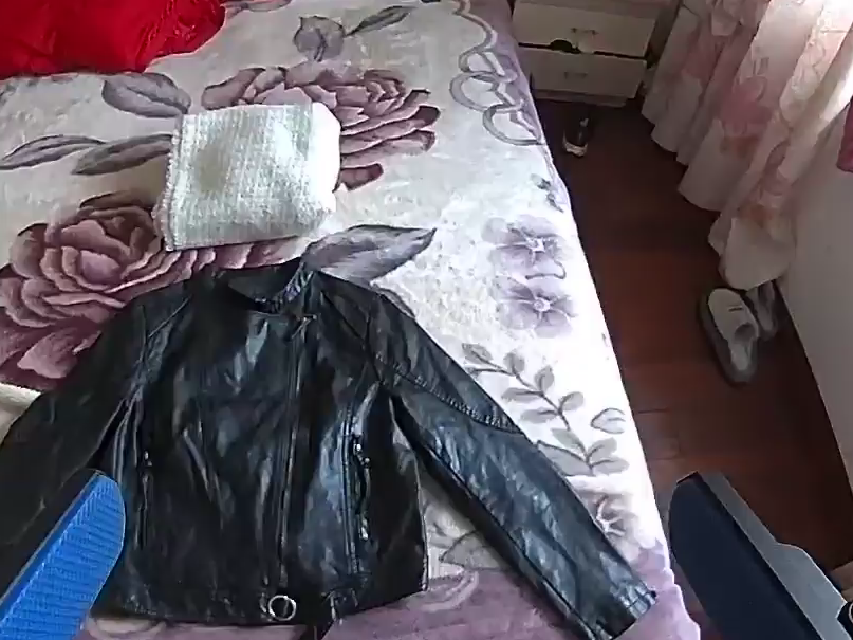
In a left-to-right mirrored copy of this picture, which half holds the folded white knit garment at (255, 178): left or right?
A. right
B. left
A
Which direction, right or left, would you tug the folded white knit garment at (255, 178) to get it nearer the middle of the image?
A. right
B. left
A
